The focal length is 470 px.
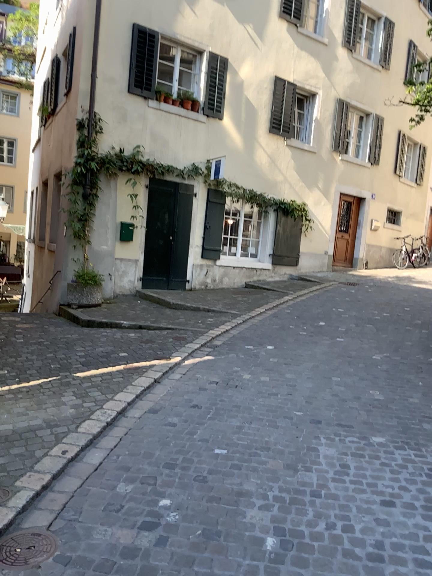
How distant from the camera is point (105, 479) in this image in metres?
2.83

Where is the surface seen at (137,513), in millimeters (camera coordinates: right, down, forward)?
(-422, 1201, 2516)

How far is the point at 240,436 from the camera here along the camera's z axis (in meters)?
3.51

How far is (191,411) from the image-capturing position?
3.94 meters

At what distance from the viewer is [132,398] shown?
163 inches

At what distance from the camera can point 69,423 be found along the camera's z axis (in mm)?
3525

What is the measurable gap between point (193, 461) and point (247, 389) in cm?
152

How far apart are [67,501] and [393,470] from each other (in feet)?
6.70

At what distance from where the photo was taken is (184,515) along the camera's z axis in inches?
99.0

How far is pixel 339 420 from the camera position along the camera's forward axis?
3.89 m

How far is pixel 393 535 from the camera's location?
7.94 feet

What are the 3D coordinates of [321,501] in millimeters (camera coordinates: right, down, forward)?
(596, 1225, 2701)

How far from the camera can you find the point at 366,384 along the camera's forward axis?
15.9 ft

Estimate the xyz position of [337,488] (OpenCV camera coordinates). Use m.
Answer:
(0.72, 1.21, 2.85)

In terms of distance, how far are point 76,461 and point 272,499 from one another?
1.25m
